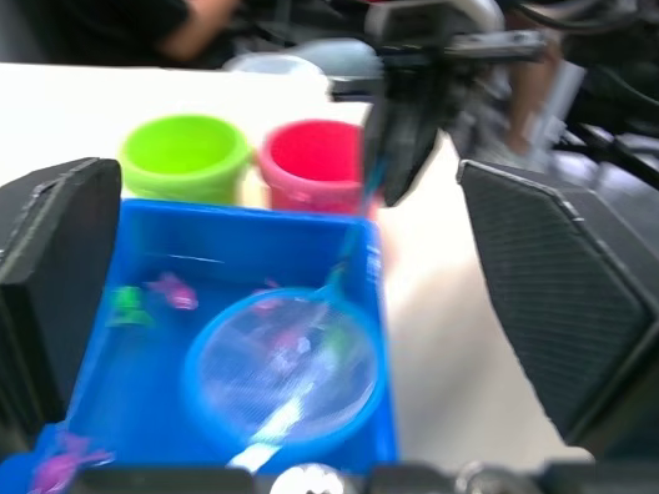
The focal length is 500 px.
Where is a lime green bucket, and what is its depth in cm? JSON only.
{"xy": [177, 157], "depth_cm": 44.1}
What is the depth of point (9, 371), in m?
0.06
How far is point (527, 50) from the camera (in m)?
0.24
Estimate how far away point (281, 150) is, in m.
0.42
